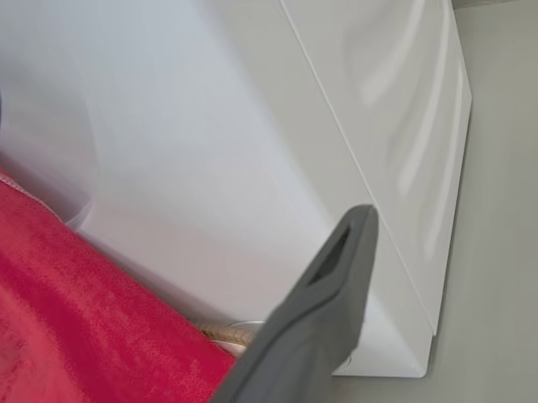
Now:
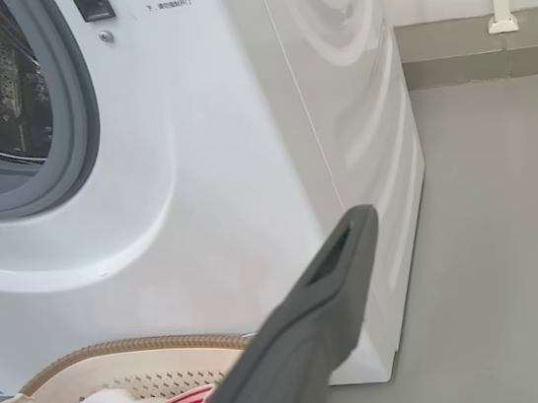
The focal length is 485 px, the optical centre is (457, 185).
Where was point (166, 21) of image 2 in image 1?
out of view
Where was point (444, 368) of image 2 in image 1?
[493, 360]
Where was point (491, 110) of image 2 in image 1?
out of view
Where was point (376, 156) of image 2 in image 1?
[409, 88]
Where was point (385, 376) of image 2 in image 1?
[418, 370]
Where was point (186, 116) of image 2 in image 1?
[82, 25]
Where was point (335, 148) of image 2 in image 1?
[344, 78]
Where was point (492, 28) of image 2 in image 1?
out of view
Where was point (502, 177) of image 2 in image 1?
out of view
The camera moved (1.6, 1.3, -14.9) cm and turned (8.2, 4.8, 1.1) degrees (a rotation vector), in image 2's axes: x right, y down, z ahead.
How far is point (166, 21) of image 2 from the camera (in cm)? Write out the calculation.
Same point in image 1: out of view, so can't triangulate
Depth ~ 30.2 cm
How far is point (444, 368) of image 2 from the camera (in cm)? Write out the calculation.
Same point in image 1: (493, 360)
Lens distortion: small
Corrected for the turn = (493, 360) rotated by (-8.2, -4.8, -1.1) degrees = (458, 442)
Disparity in y = 442 - 368 = 74 px
Pixels from centre = 442 - 185 = 257 px
Depth = (focal length * move down - pixels from centre * move ahead) / disparity = (485 * 1.3 - 257 * (-14.9)) / 74 = (630.5 - (-3829.3)) / 74 = 4459.8 / 74 = 60.3 cm
